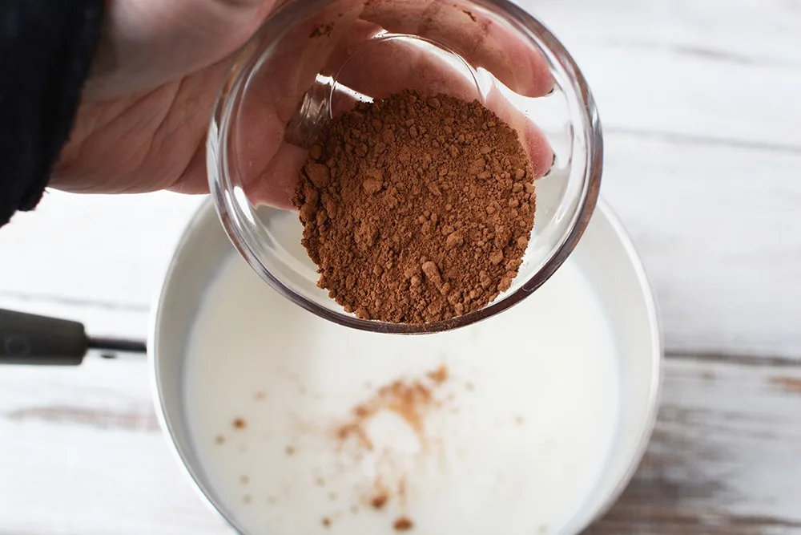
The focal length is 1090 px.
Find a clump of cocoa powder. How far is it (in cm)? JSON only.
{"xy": [417, 208], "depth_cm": 27.5}
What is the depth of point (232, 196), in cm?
28.7
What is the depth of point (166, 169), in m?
0.32
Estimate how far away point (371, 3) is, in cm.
28.2
